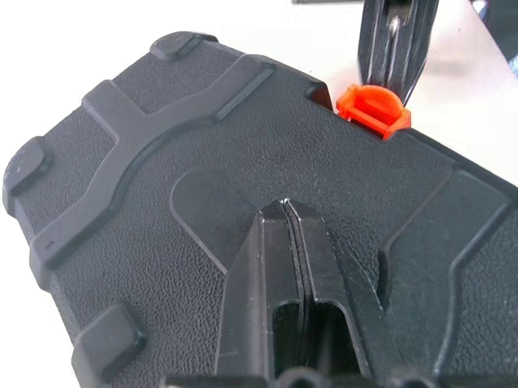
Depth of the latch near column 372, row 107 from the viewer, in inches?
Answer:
4.9 in.
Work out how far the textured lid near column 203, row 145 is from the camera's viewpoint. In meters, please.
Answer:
Roughly 0.140 m.
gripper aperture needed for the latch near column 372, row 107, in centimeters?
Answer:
About 1.7 cm, judging by the image.
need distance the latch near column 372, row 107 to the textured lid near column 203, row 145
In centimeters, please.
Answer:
Straight line: 7.2 cm.
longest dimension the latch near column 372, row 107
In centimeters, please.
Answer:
I'd guess 2.9 cm.
